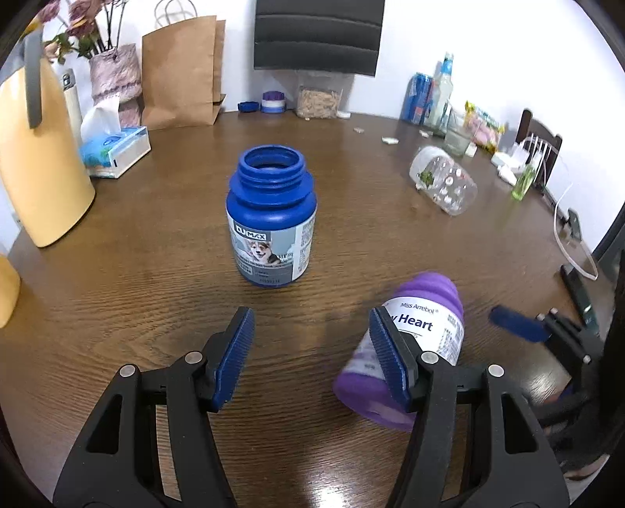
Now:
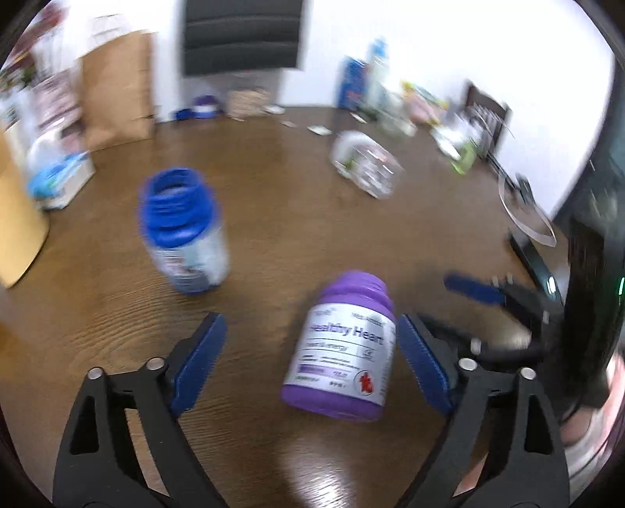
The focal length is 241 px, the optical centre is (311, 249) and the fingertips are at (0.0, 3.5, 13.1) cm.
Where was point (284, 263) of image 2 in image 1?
[355, 264]
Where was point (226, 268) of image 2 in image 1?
[306, 262]
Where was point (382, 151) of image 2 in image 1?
[457, 167]
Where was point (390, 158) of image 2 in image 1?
[465, 175]
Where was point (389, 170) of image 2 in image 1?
[464, 186]
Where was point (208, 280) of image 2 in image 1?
[292, 273]
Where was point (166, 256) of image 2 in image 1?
[250, 238]
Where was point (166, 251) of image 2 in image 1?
[250, 232]
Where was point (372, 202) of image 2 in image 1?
[443, 217]
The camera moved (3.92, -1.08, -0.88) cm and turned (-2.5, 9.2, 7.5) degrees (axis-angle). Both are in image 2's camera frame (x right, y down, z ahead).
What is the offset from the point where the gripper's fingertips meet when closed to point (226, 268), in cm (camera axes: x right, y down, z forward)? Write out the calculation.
In image 1: (306, 262)
Lens distortion: too large to triangulate
Depth by eye ≈ 19.9 cm
Right of the camera ≈ -7.3 cm
Down from the camera ≈ 1.6 cm
From the fingertips = (right, down, depth) − fingertips = (-7.3, 1.6, 19.9) − (0.0, 3.5, 13.1) = (-7.3, -1.9, 6.8) cm
Would the fingertips close on that exact spot? no
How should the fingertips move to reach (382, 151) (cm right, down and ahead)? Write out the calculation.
In image 1: (457, 167)
Lens distortion: too large to triangulate
Depth by eye ≈ 30.0 cm
Right of the camera ≈ 9.7 cm
Down from the camera ≈ -13.4 cm
From the fingertips = (right, down, depth) − fingertips = (9.7, -13.4, 30.0) − (0.0, 3.5, 13.1) = (9.7, -16.9, 16.9) cm
Would the fingertips close on that exact spot? no
